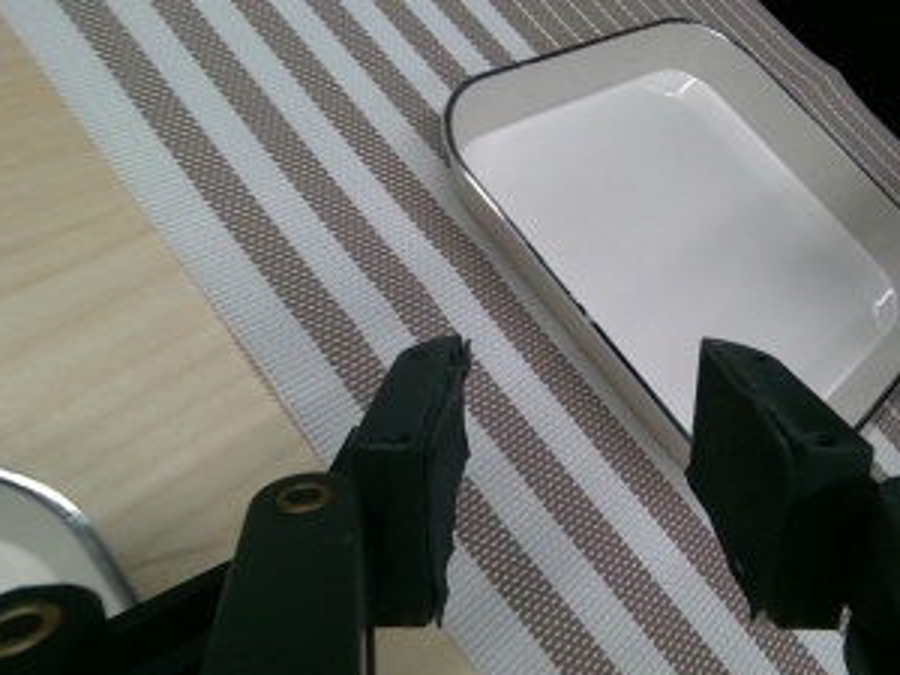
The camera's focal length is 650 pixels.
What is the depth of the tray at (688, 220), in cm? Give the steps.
Real span ≈ 15.9 cm
Opposite edges: (556, 55), (861, 421)
Span in pixels = √((861 − 556)² + (421 − 55)²) = 476 px
Depth = focal length × real span / span in pixels = 650 × 15.9 / 476 = 21.7 cm
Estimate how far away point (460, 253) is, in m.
0.188
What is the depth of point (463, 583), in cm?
14.7
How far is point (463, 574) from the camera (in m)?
0.148
